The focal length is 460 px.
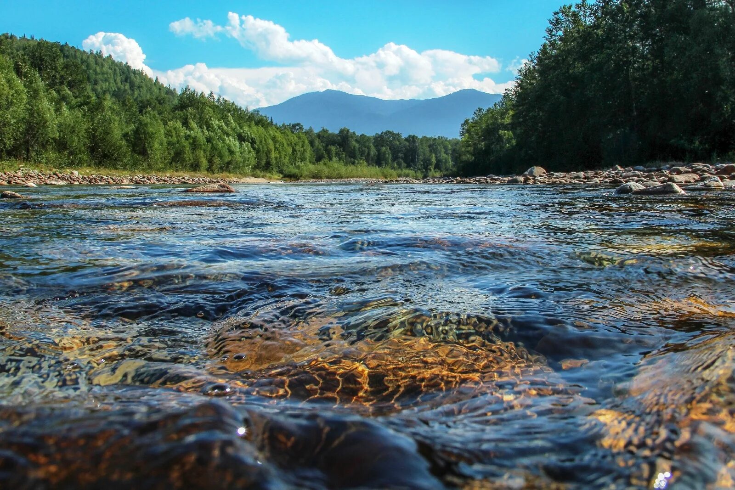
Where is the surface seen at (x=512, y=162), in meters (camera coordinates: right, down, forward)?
(14.64, -8.35, 46.62)

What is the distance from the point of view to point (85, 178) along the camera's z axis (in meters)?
30.9

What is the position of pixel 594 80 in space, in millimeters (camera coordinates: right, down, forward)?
(15014, -10891, 30578)

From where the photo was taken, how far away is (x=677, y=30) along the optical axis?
26.4 meters

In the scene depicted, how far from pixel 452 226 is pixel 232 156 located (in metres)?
63.7

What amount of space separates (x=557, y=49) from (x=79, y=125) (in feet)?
139

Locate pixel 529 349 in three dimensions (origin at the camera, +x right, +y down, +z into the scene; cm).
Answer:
(67, 43, 192)

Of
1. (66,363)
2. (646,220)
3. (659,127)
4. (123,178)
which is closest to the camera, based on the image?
(66,363)

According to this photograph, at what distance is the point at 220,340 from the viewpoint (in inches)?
82.0

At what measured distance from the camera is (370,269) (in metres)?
3.47

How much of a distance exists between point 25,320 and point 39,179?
30739 millimetres

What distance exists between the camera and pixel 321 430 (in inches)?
47.9

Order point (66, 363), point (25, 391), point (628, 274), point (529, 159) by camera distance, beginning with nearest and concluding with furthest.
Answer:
point (25, 391) < point (66, 363) < point (628, 274) < point (529, 159)

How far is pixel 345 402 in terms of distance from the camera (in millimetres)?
1497

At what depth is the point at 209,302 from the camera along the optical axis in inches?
105

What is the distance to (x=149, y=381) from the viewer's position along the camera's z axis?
1617 millimetres

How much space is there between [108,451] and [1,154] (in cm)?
4335

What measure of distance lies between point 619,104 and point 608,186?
1915cm

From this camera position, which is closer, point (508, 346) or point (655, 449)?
point (655, 449)

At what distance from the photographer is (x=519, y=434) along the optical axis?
1.23m

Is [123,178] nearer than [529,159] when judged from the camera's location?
Yes

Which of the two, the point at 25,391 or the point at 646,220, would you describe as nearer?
the point at 25,391

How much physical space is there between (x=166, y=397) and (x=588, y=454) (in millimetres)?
1204
